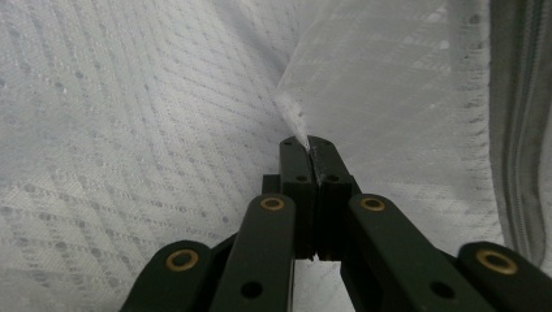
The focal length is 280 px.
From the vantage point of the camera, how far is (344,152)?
0.136 metres

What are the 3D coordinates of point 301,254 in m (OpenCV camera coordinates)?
(0.008, 0.029, 0.083)

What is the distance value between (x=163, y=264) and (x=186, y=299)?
0.035 ft

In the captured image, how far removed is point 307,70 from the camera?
13.1 centimetres

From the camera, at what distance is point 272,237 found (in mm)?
62

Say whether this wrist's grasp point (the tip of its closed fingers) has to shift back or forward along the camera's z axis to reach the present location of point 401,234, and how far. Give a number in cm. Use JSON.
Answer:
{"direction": "back", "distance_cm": 5.0}

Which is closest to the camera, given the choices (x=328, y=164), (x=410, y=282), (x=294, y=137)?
(x=410, y=282)

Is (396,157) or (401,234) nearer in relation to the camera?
(401,234)

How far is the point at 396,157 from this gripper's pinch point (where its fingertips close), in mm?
57

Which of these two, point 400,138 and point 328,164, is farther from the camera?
point 400,138

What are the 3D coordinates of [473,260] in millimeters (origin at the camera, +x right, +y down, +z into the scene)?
(39, 21, 55)

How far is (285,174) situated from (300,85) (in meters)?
0.061

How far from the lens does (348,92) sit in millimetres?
132

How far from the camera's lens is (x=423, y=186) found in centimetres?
14.7

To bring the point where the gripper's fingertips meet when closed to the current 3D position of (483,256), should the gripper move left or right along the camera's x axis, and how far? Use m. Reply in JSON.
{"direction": "right", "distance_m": 0.031}

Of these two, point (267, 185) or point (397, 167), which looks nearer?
point (267, 185)

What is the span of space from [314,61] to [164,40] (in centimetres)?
6.7

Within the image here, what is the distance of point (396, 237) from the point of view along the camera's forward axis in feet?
0.202

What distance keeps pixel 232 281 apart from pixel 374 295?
35 mm

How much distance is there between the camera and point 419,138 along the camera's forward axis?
0.137 metres

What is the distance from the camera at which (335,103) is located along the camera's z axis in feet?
0.434

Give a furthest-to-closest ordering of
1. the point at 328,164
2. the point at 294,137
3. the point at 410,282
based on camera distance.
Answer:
the point at 294,137, the point at 328,164, the point at 410,282

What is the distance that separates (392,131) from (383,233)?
3.35 inches

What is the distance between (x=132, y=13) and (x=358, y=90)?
10.4 centimetres

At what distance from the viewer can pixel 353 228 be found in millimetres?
70

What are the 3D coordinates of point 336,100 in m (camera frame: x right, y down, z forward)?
(0.029, -0.026, 0.133)

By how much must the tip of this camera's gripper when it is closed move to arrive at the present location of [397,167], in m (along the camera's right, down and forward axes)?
(0.051, -0.001, 0.029)
